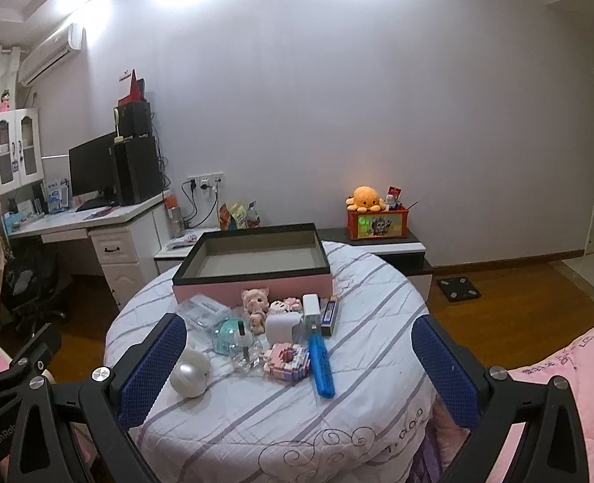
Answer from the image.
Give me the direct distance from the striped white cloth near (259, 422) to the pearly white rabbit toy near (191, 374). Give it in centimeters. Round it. 9
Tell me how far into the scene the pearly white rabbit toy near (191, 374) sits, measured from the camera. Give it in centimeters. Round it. 27
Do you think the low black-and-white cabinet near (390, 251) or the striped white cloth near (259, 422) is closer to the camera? striped white cloth
